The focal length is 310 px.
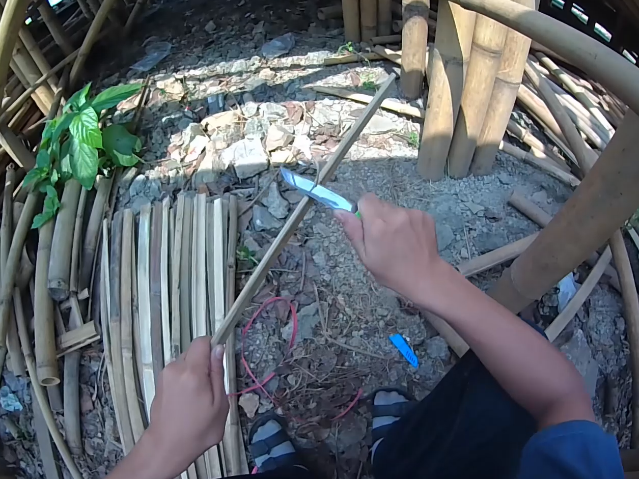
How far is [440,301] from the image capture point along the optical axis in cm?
30.2

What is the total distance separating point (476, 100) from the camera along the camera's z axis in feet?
2.18

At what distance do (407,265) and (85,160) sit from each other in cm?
103.7

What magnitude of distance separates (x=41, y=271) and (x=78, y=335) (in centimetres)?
25.6

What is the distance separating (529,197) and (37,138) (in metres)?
2.29

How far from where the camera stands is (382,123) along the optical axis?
1.07 metres

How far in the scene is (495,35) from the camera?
1.658 ft

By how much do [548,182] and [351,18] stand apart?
1176 mm

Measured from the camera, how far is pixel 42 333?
572 mm

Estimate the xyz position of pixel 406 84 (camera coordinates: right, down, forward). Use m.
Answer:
(0.354, -0.630, 1.129)

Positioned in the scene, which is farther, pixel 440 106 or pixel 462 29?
pixel 440 106

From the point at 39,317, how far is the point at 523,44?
145.5 centimetres

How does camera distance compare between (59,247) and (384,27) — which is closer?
(59,247)

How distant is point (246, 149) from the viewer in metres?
1.04

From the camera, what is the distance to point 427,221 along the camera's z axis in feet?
1.07

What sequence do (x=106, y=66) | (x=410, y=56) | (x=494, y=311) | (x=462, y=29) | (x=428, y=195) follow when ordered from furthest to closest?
(x=106, y=66)
(x=410, y=56)
(x=428, y=195)
(x=462, y=29)
(x=494, y=311)

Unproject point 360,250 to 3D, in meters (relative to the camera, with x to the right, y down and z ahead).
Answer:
(0.043, 0.011, 0.326)

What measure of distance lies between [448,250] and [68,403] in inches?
47.12

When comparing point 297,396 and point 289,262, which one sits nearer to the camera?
point 297,396

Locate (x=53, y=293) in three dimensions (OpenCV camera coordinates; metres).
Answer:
(-0.784, 0.151, 0.667)

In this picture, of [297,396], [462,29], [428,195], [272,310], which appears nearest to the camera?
[462,29]

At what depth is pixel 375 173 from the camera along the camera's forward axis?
0.97 metres

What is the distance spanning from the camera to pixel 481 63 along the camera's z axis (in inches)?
22.67
